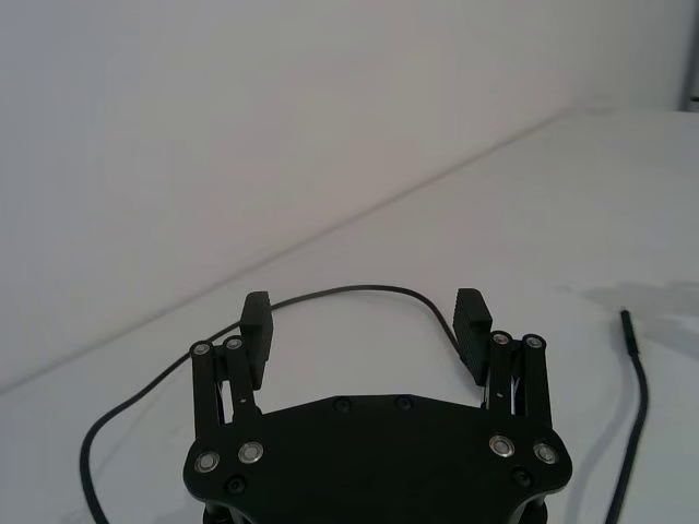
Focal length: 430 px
Measured from the camera, the surface at [324, 501] is 9cm away.
For the surface at [74, 354] versus the surface at [253, 490], the deeper object is the surface at [74, 354].
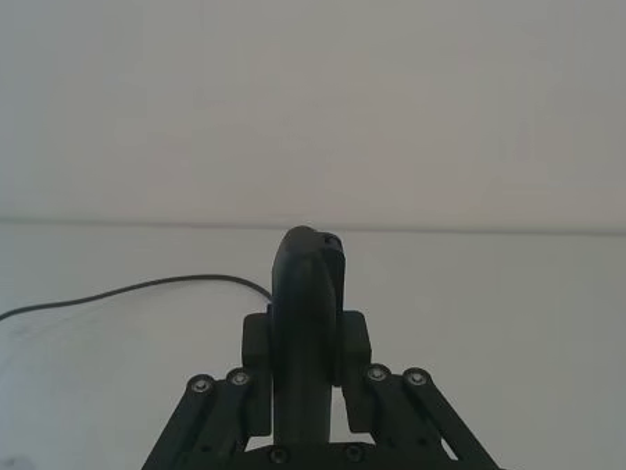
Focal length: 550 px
Measured from the camera, the surface at [165, 127] is 58cm away.
For the surface at [253, 103] versus the surface at [3, 388], the deeper object is the surface at [253, 103].
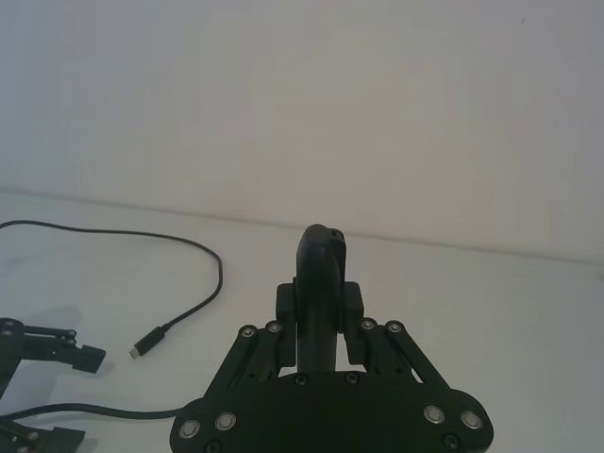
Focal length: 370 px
Measured from the camera, the surface at [64, 118] is 60cm away.
For the surface at [463, 333] versus the surface at [6, 238], the deeper object is the surface at [6, 238].
